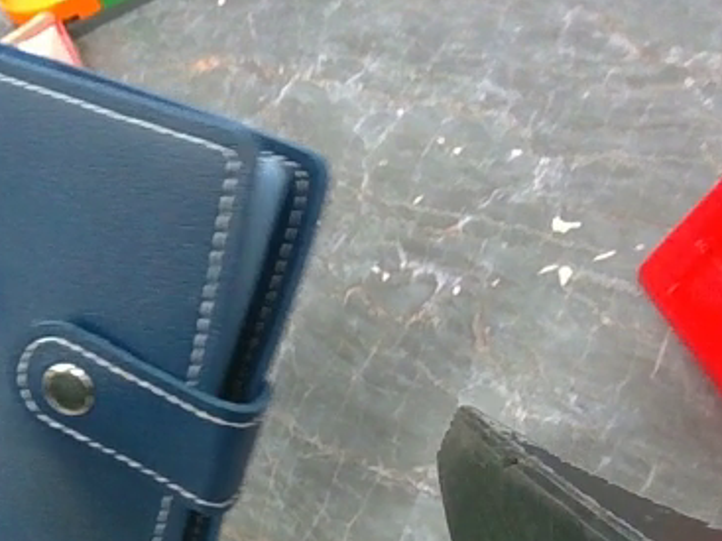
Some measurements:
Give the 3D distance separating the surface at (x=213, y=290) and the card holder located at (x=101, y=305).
around 2 cm

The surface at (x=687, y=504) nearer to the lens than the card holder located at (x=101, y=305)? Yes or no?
no

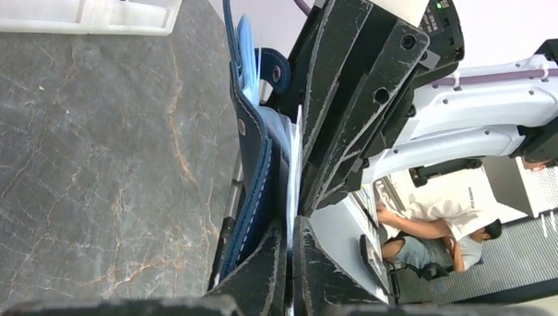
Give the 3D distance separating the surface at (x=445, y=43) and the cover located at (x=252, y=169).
around 22 cm

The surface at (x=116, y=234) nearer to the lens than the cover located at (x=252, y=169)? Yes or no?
no

